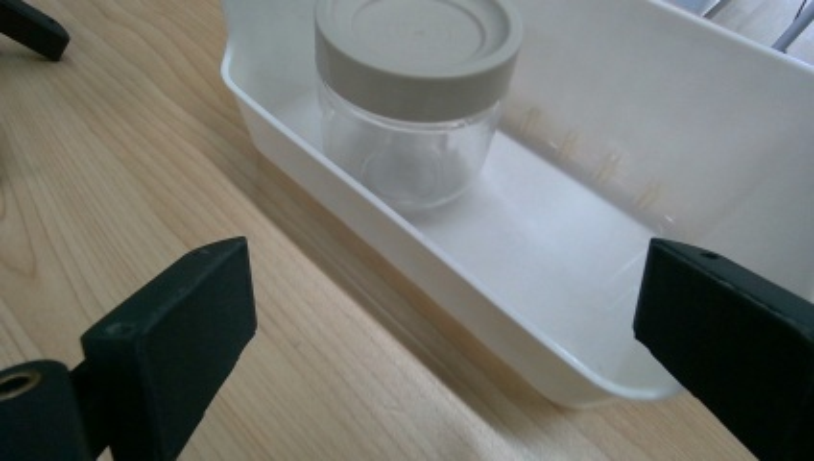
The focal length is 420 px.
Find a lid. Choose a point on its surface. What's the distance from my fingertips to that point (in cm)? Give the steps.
Where the fingertips would meet: at (439, 254), depth ≈ 11.2 cm
Lid: at (417, 54), depth ≈ 14.7 cm
Forward = object depth - fingertip depth = 14.7 - 11.2 = 3.5 cm
Right of the fingertips ≈ -0.5 cm
Down from the fingertips ≈ -6.8 cm
Total distance = √(forward² + right² + down²) = √(3.5² + (-0.5)² + (-6.8)²) = 7.7 cm
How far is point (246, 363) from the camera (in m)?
0.167
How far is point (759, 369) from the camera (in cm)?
6.6
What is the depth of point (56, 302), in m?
0.175
